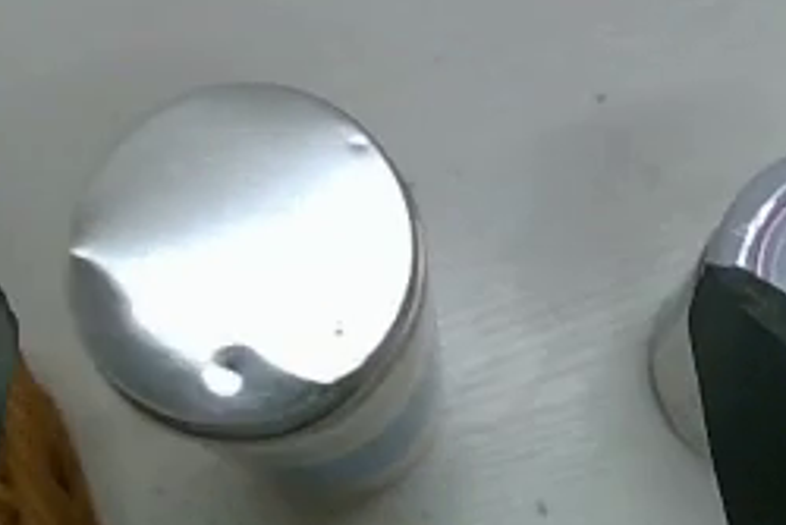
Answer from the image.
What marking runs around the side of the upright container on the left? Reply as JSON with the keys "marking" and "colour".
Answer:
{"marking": "band", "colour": "pale blue"}
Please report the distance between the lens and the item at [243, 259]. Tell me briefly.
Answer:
Close to 20.0cm.
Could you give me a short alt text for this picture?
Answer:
Two cylindrical containers on a pale surface
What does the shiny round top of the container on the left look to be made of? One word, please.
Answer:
Metal
